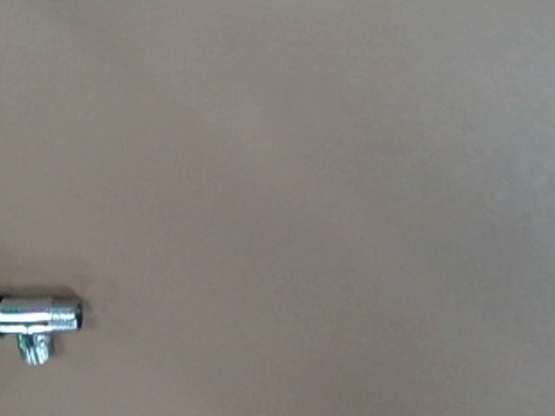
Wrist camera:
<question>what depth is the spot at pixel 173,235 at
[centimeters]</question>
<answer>Roughly 36.7 centimeters.</answer>
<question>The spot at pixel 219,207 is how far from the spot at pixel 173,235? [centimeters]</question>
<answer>Roughly 3.0 centimeters.</answer>
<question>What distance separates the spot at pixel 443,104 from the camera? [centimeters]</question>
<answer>Around 34.2 centimeters.</answer>
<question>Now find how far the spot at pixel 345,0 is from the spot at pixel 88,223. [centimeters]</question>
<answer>It comes to 16.9 centimeters.</answer>
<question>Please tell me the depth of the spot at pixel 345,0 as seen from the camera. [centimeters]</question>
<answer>About 32.4 centimeters.</answer>
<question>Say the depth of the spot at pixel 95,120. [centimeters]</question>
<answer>Roughly 34.3 centimeters from the viewpoint.</answer>
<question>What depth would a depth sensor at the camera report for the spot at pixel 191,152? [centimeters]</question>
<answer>About 35.0 centimeters from the camera.</answer>
